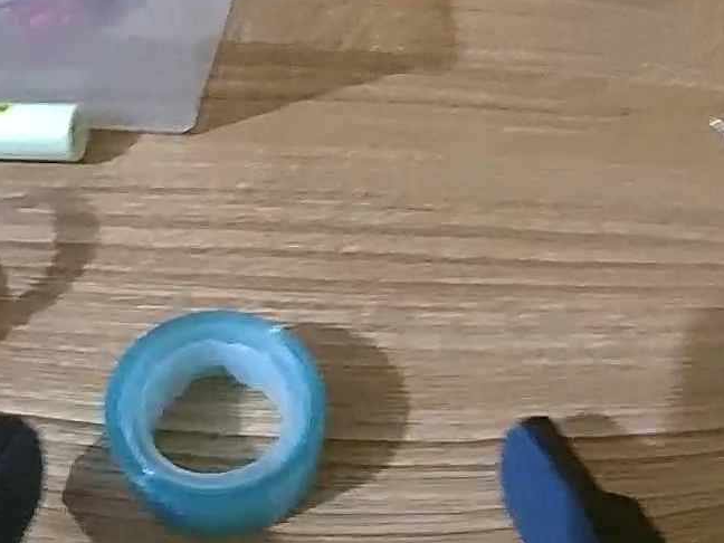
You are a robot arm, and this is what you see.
1. For someone facing the lens head-on, which arm, right or left, could reach the blue tape roll without crossing their body? Answer in JSON.
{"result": "right"}
2. Does the right half of the photo contain more or less of the blue tape roll than the left half? Answer in JSON.
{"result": "less"}
